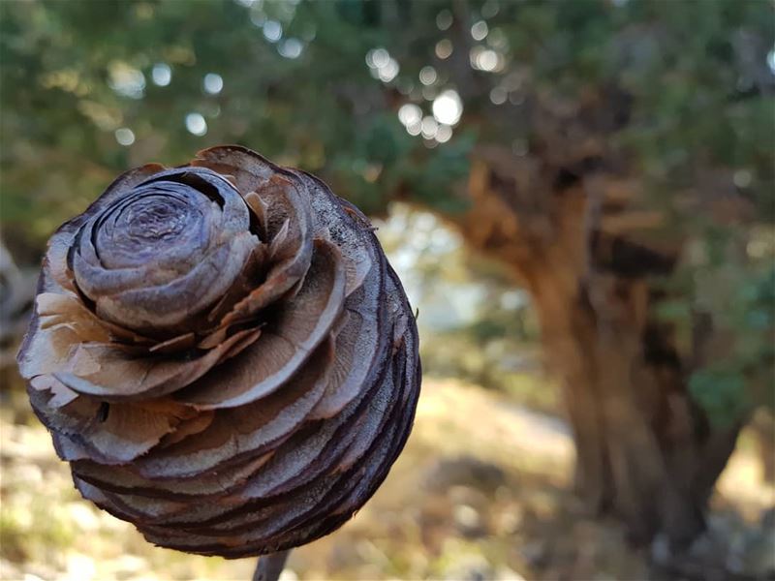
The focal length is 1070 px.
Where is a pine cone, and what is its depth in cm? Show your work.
Location: (222, 355)
Edge pixels: (123, 175), (324, 533)
Size in pixels = sqrt((324 - 123)^2 + (533 - 175)^2) = 411 px
True size: about 6.0 cm
Depth = focal length * true size / size in pixels = 1070 * 6.0 / 411 = 15.6 cm
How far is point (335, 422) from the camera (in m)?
0.157
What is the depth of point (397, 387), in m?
0.161
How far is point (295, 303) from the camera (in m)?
0.158
